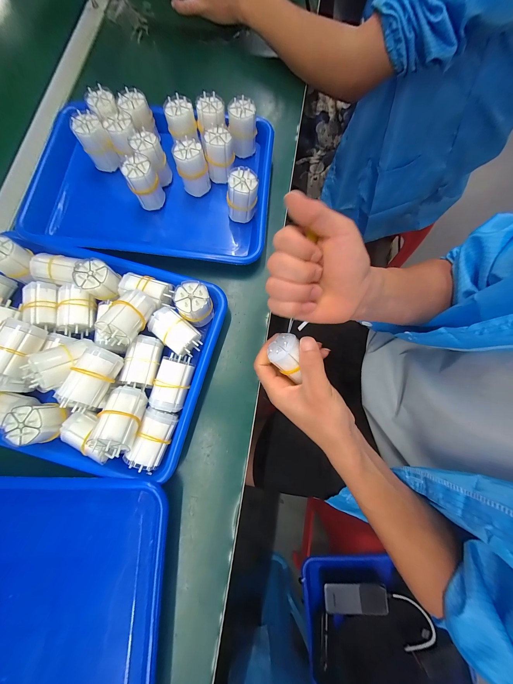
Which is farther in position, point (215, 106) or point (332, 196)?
point (332, 196)

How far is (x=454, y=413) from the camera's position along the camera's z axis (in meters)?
0.261

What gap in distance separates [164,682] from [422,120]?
918 millimetres

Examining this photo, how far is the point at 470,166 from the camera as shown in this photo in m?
0.577

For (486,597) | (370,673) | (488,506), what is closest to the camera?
(488,506)

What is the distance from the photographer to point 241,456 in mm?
290

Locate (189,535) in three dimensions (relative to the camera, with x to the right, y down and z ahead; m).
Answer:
(-0.076, 0.220, 0.270)

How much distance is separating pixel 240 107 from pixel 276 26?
19.8cm

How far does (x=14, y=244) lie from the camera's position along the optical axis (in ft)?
0.928

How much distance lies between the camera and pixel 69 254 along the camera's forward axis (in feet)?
1.034

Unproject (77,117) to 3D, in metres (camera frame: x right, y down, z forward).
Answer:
(-0.235, -0.295, 0.313)

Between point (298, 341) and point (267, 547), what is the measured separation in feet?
3.363

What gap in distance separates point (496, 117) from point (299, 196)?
0.622 metres

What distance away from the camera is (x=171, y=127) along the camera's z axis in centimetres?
33.7

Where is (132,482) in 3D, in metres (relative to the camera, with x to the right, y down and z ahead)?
(-0.133, 0.150, 0.254)

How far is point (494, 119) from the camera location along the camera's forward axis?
1.585 feet

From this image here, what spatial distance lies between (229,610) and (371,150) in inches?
50.02

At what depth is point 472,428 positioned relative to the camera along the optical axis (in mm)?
235

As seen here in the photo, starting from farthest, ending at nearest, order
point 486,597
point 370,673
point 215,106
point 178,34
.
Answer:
point 370,673 > point 178,34 > point 215,106 > point 486,597

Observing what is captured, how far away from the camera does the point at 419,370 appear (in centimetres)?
36.0

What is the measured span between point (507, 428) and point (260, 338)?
0.255 meters

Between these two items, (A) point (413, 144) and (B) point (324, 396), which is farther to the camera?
(A) point (413, 144)

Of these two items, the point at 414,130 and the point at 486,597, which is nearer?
the point at 486,597
